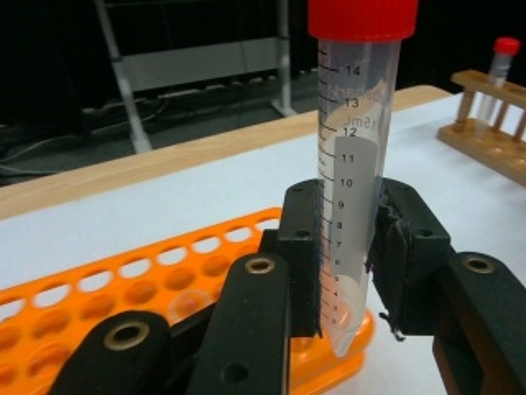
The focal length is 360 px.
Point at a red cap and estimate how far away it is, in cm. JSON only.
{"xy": [355, 20], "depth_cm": 6.0}
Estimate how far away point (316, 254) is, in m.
0.079
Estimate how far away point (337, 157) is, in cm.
7.4
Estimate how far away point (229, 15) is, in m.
1.837
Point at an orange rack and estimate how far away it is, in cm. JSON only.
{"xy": [30, 323], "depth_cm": 18.9}
